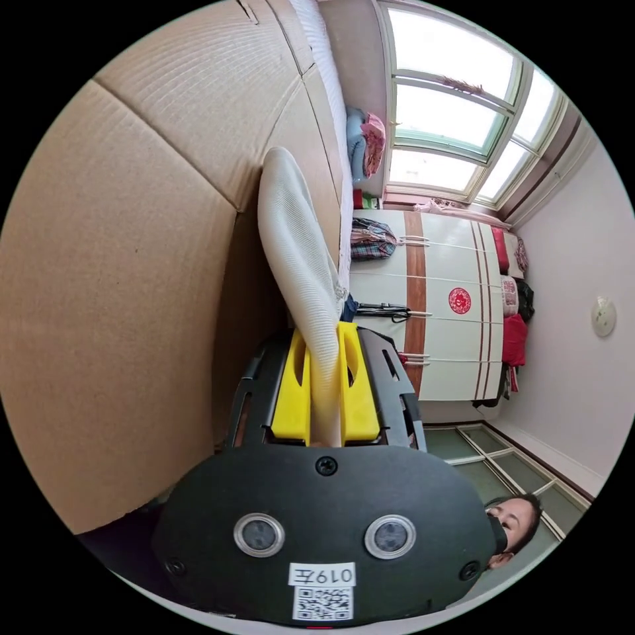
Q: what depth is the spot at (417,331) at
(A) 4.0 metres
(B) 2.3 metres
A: (B) 2.3 metres
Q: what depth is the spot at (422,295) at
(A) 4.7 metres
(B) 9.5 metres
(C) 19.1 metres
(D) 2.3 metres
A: (D) 2.3 metres
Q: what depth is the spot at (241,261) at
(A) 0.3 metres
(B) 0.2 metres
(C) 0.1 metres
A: (B) 0.2 metres
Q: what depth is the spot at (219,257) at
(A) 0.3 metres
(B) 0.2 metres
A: (B) 0.2 metres
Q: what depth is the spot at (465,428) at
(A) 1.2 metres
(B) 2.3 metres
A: (B) 2.3 metres
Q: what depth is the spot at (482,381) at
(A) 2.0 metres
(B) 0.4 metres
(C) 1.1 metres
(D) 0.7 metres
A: (A) 2.0 metres
